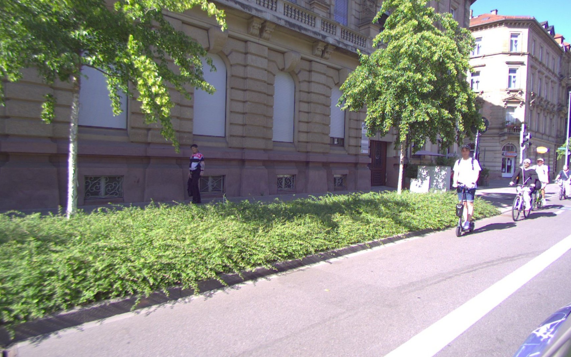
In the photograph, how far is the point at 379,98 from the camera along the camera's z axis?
10349 mm

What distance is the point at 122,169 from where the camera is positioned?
9.33 metres

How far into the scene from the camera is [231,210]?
21.1 ft

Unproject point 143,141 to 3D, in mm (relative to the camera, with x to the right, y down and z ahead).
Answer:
(-4267, -1073, 9753)

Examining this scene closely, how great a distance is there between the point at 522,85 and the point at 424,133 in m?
29.6

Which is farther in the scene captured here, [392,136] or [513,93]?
[513,93]

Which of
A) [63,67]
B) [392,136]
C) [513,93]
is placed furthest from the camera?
[513,93]

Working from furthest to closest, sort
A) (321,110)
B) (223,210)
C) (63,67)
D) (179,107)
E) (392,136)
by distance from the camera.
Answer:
(392,136)
(321,110)
(179,107)
(223,210)
(63,67)

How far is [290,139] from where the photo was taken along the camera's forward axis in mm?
13925

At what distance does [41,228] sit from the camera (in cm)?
437

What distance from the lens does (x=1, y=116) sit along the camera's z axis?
7.65 meters

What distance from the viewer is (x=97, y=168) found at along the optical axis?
29.3 feet

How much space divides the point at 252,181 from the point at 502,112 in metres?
32.9

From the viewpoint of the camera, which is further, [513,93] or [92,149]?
[513,93]

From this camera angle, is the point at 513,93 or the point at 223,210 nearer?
the point at 223,210

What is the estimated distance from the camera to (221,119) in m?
11.7

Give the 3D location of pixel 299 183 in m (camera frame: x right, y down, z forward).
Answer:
(0.59, 0.21, 13.78)

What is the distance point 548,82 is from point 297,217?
150 ft

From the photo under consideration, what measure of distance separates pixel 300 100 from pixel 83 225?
10.5 metres

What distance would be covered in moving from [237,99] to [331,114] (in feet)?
17.7

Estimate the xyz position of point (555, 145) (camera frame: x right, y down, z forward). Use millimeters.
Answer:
(33819, -4023, 41736)

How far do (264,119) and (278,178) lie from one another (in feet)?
7.59

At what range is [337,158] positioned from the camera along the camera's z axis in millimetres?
15279
